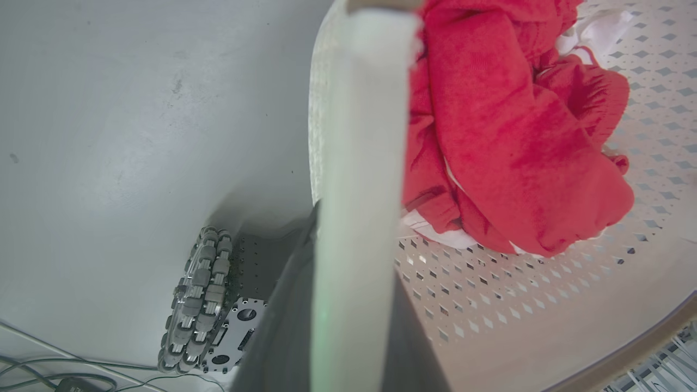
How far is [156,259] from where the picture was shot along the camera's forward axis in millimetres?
438

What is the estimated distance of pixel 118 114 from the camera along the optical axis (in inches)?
13.08

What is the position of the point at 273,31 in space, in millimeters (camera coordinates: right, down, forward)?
(-95, -202, 340)

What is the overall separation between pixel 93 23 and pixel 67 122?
127mm

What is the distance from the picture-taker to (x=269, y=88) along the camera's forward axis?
0.373 meters

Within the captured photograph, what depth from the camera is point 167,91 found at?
1.109 feet

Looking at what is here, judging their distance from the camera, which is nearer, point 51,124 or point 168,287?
point 51,124

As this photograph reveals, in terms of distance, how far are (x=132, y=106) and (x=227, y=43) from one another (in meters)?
0.147

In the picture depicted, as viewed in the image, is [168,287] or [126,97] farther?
[168,287]

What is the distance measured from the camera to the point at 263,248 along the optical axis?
45.5cm

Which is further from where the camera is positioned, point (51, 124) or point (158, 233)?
point (158, 233)

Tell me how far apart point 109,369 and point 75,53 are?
59.9 cm

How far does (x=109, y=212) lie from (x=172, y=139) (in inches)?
5.97

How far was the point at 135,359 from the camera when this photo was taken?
1.704ft

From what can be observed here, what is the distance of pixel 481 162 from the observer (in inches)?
8.06

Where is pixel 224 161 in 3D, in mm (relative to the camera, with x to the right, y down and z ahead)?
(-188, -40, 407)

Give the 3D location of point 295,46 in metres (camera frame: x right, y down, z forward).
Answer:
(-0.068, -0.190, 0.354)

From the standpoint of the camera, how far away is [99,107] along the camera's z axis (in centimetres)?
32.3

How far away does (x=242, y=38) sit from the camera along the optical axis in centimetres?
33.6

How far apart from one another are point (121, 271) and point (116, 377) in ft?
0.969

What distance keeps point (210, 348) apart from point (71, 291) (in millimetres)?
271
